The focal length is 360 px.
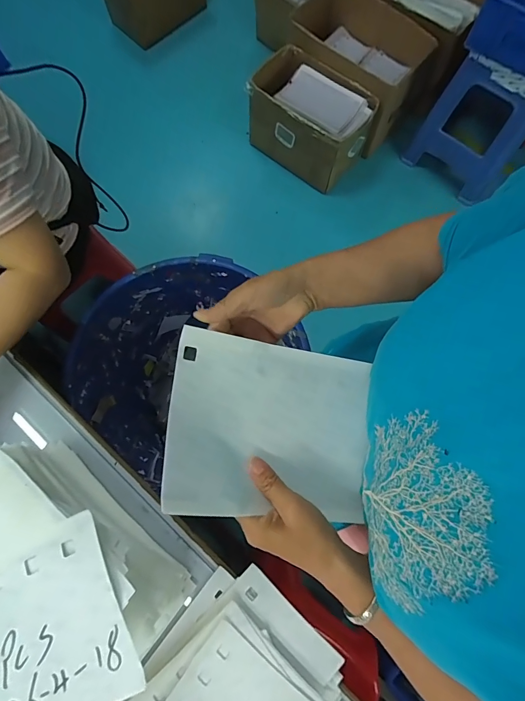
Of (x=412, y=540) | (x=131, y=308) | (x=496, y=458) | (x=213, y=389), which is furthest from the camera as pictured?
(x=131, y=308)

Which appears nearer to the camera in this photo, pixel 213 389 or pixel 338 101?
pixel 213 389

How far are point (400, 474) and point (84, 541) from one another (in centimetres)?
31.4

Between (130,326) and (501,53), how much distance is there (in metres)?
1.34

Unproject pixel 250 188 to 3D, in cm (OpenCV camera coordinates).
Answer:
(-5.6, -72.3, 161.7)

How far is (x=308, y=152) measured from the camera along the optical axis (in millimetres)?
1383

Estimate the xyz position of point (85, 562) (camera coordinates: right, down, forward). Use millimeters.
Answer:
(-174, 208, 356)

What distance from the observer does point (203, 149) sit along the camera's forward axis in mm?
1638

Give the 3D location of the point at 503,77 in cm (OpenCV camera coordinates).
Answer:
(74.6, -84.6, 111.9)

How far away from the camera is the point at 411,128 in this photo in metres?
1.47

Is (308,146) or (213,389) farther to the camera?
(308,146)

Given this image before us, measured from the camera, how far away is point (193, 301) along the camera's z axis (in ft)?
3.29

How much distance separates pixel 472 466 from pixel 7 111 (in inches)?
30.24

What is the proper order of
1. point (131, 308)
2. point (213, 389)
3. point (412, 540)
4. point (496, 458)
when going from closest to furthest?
1. point (496, 458)
2. point (412, 540)
3. point (213, 389)
4. point (131, 308)

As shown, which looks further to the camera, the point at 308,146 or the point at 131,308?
the point at 308,146

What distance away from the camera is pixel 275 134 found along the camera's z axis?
141.8 centimetres

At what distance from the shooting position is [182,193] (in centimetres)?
176.2

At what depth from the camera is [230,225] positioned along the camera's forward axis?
1.71 metres

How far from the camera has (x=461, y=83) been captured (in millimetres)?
1201

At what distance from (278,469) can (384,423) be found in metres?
0.12

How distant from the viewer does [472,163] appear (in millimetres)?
1482

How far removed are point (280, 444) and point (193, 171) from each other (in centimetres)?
164.1

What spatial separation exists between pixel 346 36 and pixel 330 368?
1.79 metres
